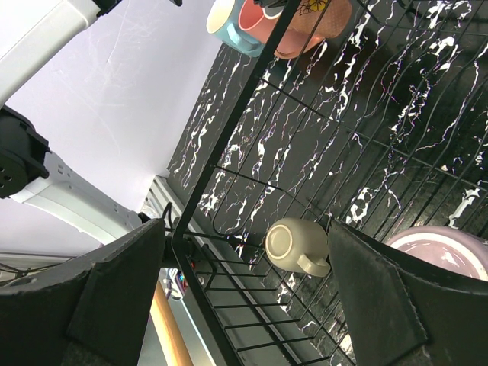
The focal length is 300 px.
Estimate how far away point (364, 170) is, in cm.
37.2
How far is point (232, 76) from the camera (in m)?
0.658
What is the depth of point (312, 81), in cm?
47.4
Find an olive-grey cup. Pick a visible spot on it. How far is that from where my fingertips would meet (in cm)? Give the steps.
Where the fingertips would meet: at (243, 225), depth: about 14.9 cm
Olive-grey cup: at (293, 244), depth: about 33.0 cm
Ahead = object depth - fingertip depth = 33.0 - 14.9 = 18.1 cm
Right of the fingertips: about 5.4 cm
Down from the fingertips: about 4.5 cm
Total distance = sqrt(ahead^2 + right^2 + down^2) = sqrt(18.1^2 + 5.4^2 + 4.5^2) = 19.4 cm
